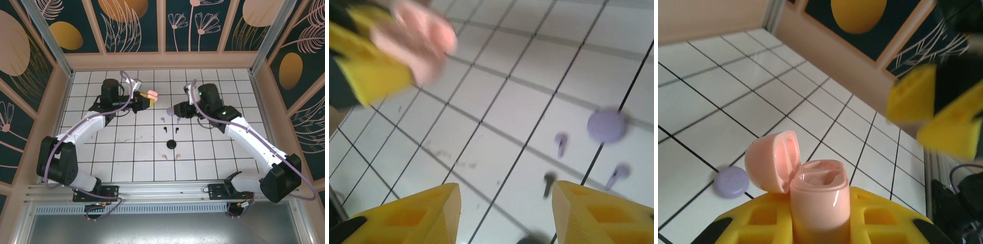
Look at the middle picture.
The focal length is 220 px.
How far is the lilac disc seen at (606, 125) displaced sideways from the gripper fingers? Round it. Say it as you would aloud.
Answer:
fourteen centimetres right
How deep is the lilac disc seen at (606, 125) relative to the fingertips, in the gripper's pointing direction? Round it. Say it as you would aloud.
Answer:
nineteen centimetres
